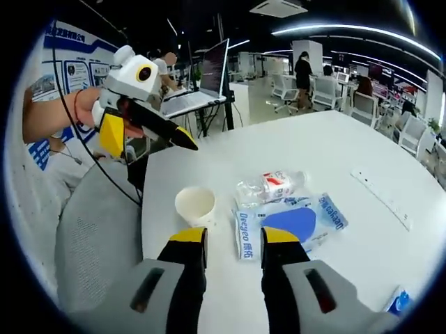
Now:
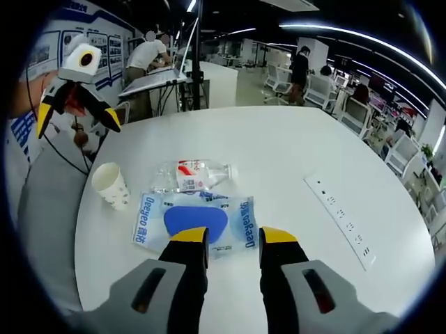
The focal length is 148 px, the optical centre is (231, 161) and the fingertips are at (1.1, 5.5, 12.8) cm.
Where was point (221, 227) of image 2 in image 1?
[313, 222]
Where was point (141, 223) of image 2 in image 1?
[244, 239]
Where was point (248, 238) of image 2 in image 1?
[336, 222]
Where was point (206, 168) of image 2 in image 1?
[288, 176]
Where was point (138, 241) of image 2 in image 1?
[247, 256]
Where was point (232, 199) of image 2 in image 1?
[311, 198]
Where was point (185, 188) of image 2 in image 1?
[273, 198]
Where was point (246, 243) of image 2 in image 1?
[335, 226]
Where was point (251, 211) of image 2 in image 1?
[330, 202]
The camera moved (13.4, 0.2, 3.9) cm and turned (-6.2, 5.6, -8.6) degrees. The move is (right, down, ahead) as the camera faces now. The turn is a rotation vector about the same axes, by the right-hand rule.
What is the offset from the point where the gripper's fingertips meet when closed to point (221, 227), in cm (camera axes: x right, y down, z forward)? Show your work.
Match in image 1: (313, 222)
Lens distortion: too large to triangulate
Depth ≈ 22.2 cm
Right of the camera ≈ -1.6 cm
Down from the camera ≈ 10.8 cm
From the fingertips = (right, down, depth) − fingertips = (-1.6, 10.8, 22.2) − (1.1, 5.5, 12.8) = (-2.7, 5.3, 9.4) cm
Between the fingers? no
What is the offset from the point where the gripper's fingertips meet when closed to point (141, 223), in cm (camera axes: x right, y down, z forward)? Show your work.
Match in image 1: (244, 239)
Lens distortion: too large to triangulate
Depth ≈ 20.0 cm
Right of the camera ≈ -15.3 cm
Down from the camera ≈ 10.6 cm
From the fingertips = (right, down, depth) − fingertips = (-15.3, 10.6, 20.0) − (1.1, 5.5, 12.8) = (-16.4, 5.1, 7.2) cm
Between the fingers? no
